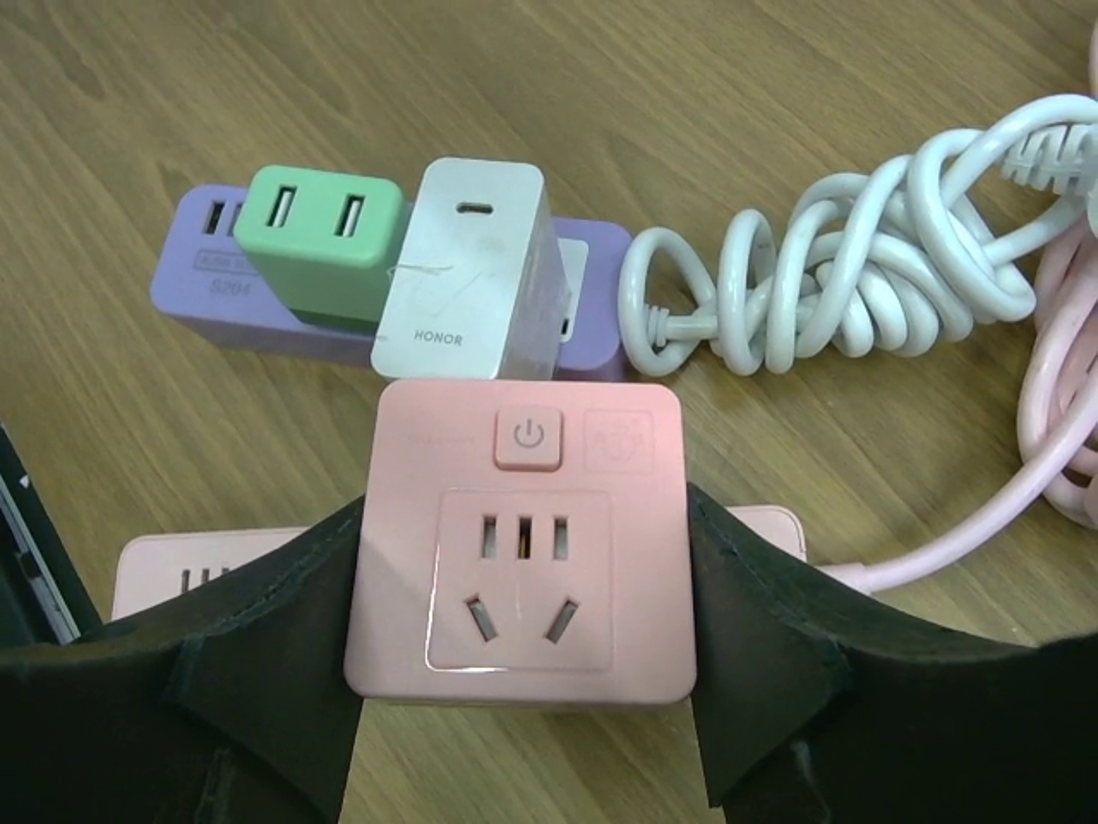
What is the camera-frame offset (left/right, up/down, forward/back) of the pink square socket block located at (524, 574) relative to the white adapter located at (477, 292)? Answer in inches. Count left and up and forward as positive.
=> -0.4, -2.1, -1.2
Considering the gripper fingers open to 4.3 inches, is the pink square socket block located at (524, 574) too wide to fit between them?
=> No
